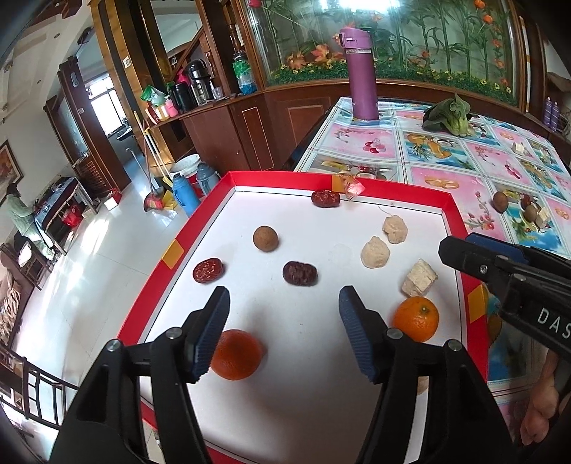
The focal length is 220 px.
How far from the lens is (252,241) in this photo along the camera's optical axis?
8.25 inches

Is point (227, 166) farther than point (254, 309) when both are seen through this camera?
Yes

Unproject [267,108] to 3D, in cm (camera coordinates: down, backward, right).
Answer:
(-82.8, -126.6, -9.9)

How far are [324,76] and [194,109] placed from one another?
89.2cm

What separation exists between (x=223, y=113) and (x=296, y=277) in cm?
136.3

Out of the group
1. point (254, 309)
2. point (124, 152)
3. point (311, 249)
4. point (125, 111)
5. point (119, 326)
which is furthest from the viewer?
point (124, 152)

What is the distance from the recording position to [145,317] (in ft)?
0.507

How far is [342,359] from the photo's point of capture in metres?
0.124

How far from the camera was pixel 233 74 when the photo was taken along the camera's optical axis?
1148 millimetres

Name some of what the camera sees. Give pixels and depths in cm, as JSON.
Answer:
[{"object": "red-rimmed white tray", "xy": [451, 207], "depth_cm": 17.4}]

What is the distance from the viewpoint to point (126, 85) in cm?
120.1

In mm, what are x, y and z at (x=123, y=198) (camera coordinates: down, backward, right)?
(-499, -2407, -2195)

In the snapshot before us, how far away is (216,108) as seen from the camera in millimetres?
1172

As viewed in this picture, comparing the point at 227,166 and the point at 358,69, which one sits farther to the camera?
the point at 227,166

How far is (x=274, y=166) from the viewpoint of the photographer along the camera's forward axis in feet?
5.143

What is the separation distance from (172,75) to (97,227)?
2.041 m

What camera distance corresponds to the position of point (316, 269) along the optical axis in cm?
16.5

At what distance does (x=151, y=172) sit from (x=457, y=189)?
2.418 m
